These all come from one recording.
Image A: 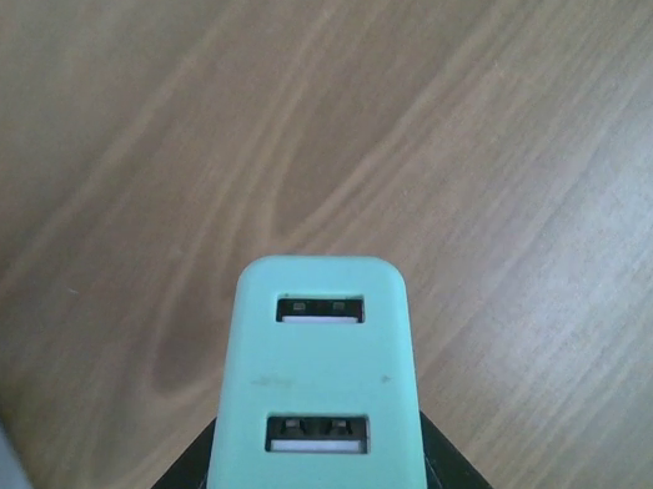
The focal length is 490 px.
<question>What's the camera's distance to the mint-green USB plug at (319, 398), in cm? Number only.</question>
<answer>6.1</answer>
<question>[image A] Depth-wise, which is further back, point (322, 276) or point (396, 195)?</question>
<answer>point (396, 195)</answer>
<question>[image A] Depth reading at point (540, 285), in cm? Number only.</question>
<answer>15.3</answer>
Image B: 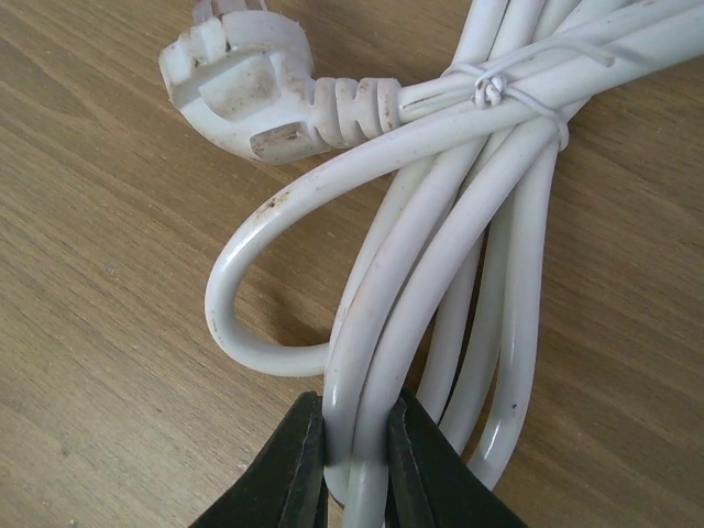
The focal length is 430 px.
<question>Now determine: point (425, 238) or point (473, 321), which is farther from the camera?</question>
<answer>point (473, 321)</answer>
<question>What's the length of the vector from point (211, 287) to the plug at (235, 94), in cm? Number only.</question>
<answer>4.1</answer>
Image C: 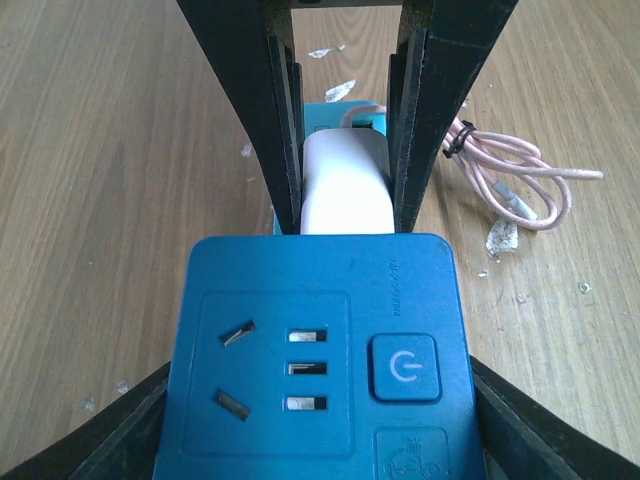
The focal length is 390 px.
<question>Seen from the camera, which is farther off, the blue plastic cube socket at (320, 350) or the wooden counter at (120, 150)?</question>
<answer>wooden counter</answer>
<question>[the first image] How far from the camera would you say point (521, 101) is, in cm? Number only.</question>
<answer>14.7</answer>
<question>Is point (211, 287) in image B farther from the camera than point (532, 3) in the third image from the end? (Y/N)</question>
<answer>N</answer>
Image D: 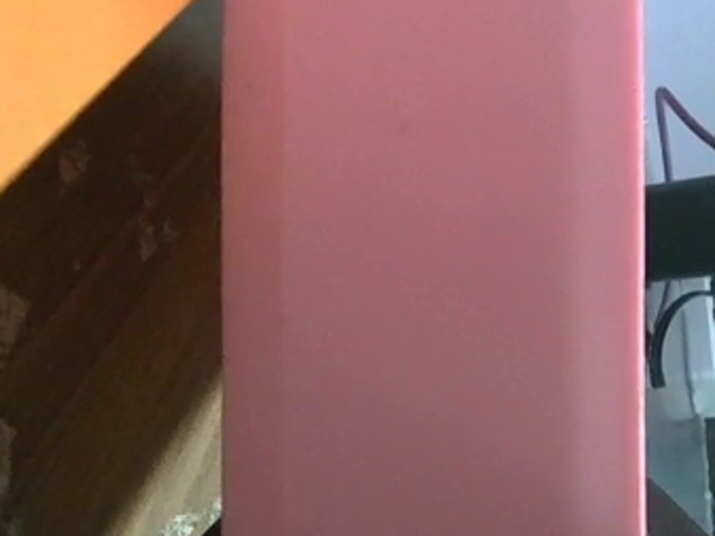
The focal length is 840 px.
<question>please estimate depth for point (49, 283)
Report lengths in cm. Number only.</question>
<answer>10.2</answer>
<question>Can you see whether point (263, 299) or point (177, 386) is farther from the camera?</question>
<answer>point (177, 386)</answer>
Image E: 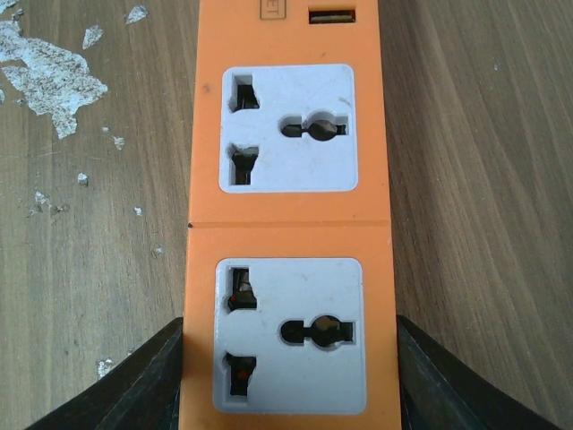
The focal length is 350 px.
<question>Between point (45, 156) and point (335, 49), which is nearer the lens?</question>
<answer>point (335, 49)</answer>
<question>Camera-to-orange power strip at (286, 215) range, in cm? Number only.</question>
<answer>8.3</answer>
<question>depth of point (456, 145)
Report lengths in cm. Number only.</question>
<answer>11.9</answer>
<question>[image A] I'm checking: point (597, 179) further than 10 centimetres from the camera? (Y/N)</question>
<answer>Y</answer>
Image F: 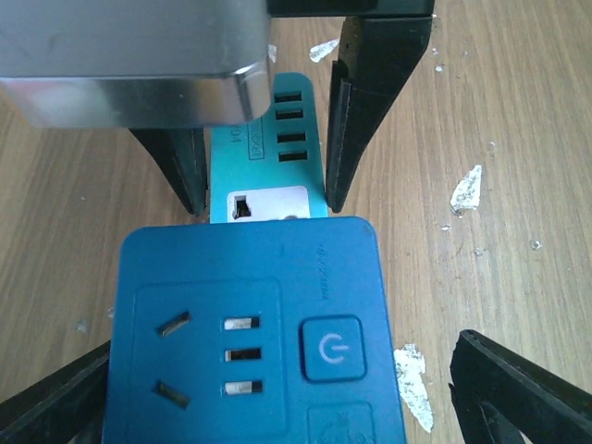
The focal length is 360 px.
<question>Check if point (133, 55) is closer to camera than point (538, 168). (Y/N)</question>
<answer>Y</answer>
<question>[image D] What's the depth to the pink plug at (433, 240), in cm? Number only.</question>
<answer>6.3</answer>
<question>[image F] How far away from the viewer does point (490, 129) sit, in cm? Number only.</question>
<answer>19.5</answer>
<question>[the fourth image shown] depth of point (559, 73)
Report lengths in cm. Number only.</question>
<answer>6.3</answer>
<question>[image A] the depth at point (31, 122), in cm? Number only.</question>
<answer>13.2</answer>
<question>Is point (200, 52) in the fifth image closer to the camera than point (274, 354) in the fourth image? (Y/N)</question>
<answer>N</answer>
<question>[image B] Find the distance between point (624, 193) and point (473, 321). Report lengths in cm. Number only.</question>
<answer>4.6</answer>
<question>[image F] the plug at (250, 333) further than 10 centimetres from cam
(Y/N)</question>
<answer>N</answer>
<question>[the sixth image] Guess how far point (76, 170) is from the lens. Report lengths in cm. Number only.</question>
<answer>19.4</answer>
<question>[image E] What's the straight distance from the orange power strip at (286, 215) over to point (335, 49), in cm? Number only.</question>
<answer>4.5</answer>
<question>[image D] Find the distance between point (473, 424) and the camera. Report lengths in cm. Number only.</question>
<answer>6.2</answer>
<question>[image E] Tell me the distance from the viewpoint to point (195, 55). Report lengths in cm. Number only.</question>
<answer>13.1</answer>
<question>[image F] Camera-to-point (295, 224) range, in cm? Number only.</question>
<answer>8.3</answer>
